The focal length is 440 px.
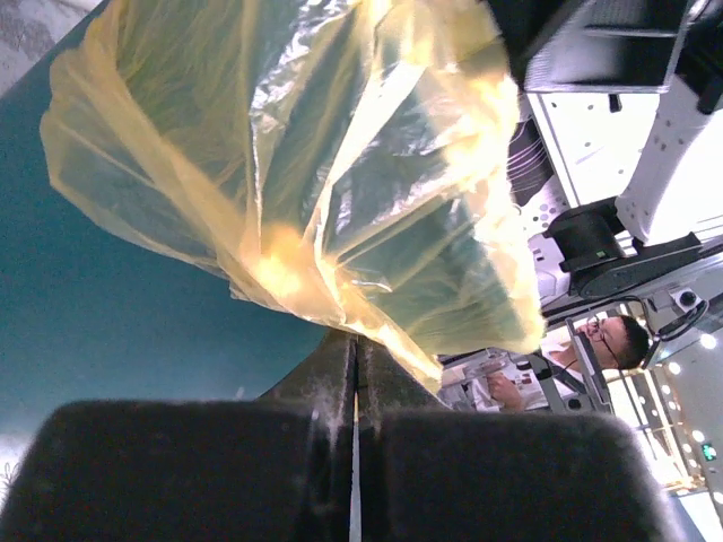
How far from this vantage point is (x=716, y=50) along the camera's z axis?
0.298 metres

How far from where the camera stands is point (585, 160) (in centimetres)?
75.2

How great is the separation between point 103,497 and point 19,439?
258mm

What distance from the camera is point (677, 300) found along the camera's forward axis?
78.9 centimetres

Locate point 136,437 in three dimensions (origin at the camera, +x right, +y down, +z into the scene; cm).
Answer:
(-1.7, 1.2, 3.3)

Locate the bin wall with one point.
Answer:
(92, 340)

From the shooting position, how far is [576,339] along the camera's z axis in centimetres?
82.6

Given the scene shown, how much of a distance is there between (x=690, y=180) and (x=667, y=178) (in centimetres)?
2.2

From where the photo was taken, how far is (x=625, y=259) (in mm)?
484

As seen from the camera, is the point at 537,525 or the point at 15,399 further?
the point at 15,399

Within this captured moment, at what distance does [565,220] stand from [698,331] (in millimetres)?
399

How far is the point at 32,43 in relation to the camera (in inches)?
15.37

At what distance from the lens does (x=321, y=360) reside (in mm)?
101

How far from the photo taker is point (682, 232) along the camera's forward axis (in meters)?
0.457

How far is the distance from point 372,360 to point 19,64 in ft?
1.459

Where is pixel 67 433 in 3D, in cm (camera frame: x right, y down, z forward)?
(-2.2, 1.2, 3.3)

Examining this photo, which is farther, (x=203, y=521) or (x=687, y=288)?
(x=687, y=288)
